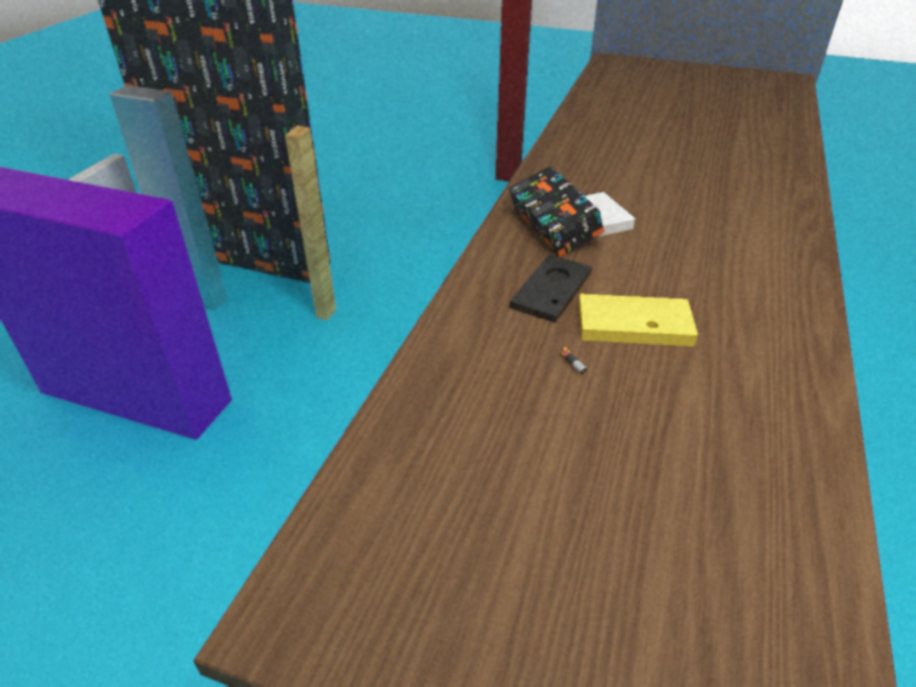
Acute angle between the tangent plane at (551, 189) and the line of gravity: 70 deg
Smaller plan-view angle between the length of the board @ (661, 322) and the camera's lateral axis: 5 deg
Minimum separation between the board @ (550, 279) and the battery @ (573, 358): 0.06 meters
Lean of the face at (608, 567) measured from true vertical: 90 deg
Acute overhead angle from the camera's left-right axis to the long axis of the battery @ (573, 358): 62 deg
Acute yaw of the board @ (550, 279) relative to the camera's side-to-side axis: 61 deg
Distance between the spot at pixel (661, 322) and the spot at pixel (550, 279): 0.17 meters
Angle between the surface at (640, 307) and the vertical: 90 deg
